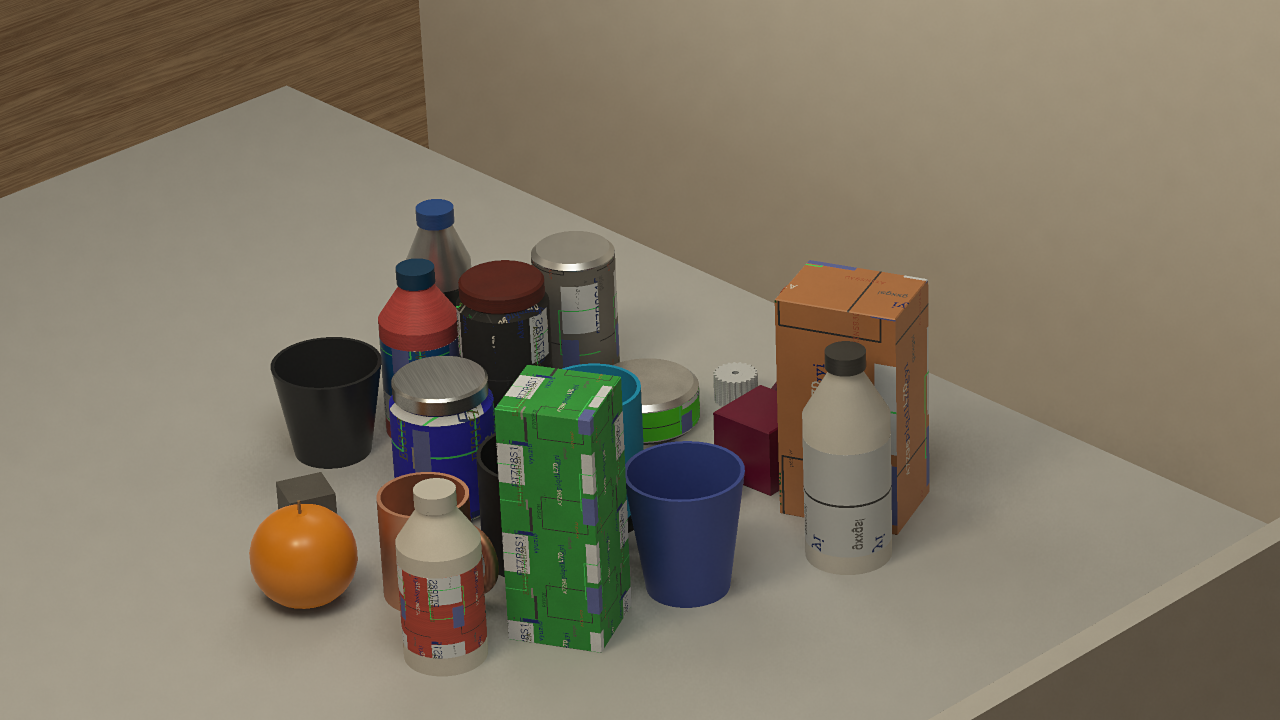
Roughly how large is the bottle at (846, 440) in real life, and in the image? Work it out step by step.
Actual size ≈ 17.7 cm
Edges: (845, 341), (848, 574)
Size in the image = sqrt((848 - 845)^2 + (574 - 341)^2) = 233 px
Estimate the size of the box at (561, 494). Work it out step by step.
Actual size ≈ 20.3 cm
Edges: (556, 368), (569, 647)
Size in the image = sqrt((569 - 556)^2 + (647 - 368)^2) = 279 px
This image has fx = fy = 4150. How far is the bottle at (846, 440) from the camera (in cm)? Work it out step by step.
Distance from the camera = focal length * actual size / size in the image = 4150 * 17.7 / 233 = 315.3 cm
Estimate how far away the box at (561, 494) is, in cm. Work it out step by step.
Distance from the camera = focal length * actual size / size in the image = 4150 * 20.3 / 279 = 302.0 cm
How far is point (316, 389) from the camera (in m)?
3.164
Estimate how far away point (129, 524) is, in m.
3.148
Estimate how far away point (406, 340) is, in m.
3.193
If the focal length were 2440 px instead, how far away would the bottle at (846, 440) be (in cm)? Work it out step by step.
Distance from the camera = focal length * actual size / size in the image = 2440 * 17.7 / 233 = 185.4 cm
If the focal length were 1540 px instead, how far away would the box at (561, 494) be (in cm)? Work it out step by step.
Distance from the camera = focal length * actual size / size in the image = 1540 * 20.3 / 279 = 112.1 cm
